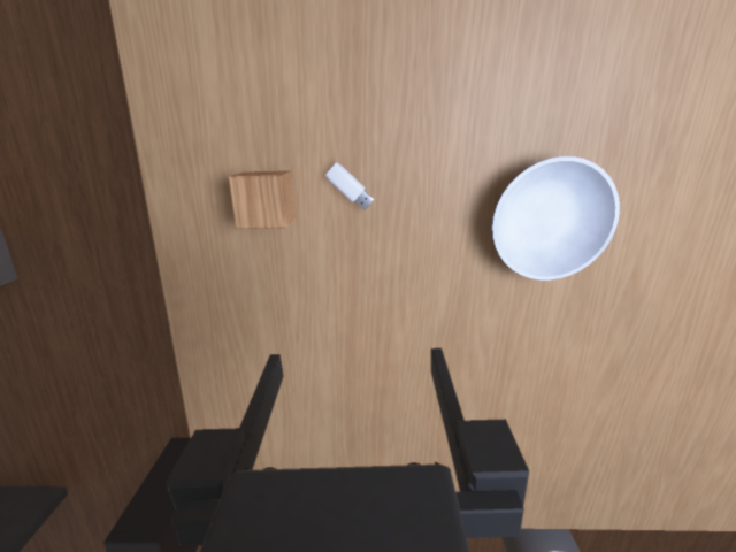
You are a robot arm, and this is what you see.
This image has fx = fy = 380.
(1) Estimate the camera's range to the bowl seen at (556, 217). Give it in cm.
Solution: 32.8 cm.
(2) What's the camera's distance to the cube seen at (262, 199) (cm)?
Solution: Roughly 28.7 cm from the viewpoint.
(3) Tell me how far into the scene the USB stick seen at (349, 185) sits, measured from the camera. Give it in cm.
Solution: Approximately 31.5 cm.
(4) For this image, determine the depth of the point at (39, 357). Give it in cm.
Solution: Looks like 147.9 cm.
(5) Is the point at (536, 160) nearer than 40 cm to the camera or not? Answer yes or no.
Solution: Yes
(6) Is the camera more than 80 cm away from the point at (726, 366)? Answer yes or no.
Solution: No
